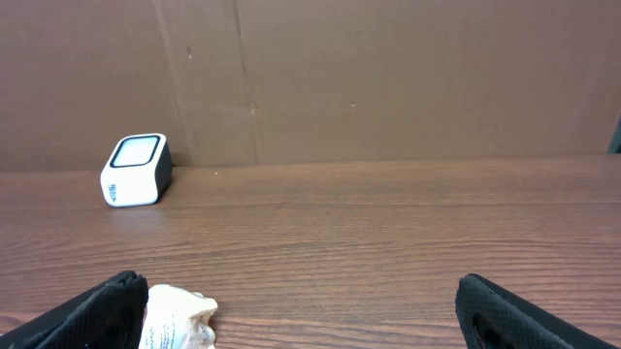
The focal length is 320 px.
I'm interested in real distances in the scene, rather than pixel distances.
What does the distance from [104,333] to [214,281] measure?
0.296 meters

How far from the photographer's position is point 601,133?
56.1 cm

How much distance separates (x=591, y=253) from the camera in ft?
1.138

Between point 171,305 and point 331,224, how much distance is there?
0.229 m

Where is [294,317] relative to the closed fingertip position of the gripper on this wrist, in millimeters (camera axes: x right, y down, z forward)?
(-13, 105, 209)

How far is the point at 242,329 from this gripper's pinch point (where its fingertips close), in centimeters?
23.8

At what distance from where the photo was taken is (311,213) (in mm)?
464

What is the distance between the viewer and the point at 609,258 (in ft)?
1.112

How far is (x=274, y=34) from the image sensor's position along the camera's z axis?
54.1 cm

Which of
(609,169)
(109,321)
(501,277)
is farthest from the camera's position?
(609,169)

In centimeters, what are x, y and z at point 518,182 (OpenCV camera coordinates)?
(33.8, 1.5, 50.0)

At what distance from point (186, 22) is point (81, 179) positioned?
1.274 ft

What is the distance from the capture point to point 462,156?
60.4 cm

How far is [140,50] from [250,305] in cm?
50.7

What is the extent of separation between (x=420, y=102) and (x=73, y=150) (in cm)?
73.0

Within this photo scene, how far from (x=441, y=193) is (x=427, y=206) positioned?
0.150 ft

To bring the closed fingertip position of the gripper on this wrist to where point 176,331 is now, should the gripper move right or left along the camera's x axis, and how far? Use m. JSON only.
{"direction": "left", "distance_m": 0.105}

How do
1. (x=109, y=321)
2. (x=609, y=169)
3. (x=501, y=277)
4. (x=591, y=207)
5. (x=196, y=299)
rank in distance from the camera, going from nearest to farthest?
(x=109, y=321) < (x=196, y=299) < (x=501, y=277) < (x=591, y=207) < (x=609, y=169)

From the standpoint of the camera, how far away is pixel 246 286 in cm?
34.5

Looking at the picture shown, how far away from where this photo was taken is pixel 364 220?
438 millimetres

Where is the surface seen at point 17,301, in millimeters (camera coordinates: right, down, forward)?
(-325, 144, 351)

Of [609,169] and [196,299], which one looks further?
[609,169]

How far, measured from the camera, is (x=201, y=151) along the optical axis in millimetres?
651

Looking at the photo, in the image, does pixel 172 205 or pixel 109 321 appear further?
pixel 172 205

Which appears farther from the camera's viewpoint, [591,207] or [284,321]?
[591,207]

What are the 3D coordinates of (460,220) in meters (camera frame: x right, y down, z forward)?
(0.205, 0.064, 0.421)

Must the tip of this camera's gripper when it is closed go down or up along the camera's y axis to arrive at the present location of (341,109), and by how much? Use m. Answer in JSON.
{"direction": "up", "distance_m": 0.154}
